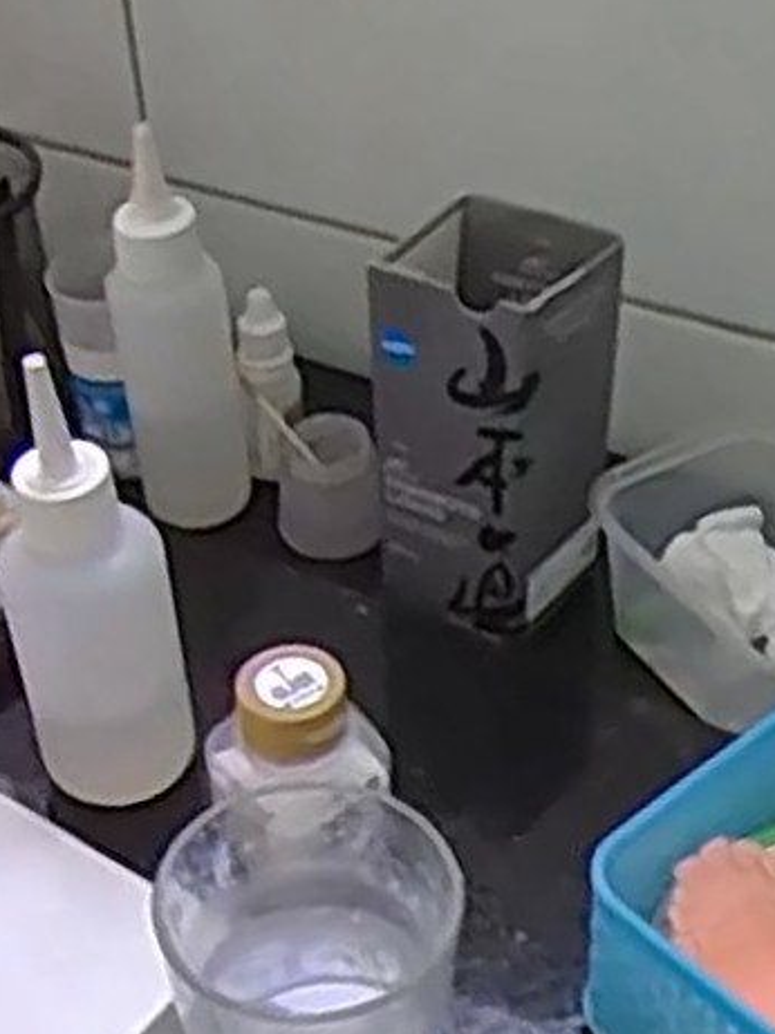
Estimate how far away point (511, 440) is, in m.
0.533
